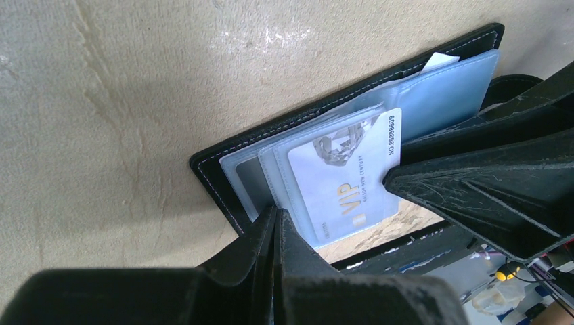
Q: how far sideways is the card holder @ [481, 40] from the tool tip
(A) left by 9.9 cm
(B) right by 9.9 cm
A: B
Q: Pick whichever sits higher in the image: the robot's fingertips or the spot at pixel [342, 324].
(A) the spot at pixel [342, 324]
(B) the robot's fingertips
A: B
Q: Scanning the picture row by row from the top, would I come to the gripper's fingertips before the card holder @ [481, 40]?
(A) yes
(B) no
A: B
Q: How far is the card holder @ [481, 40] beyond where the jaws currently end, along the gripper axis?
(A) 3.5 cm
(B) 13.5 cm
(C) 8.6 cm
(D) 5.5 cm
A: D
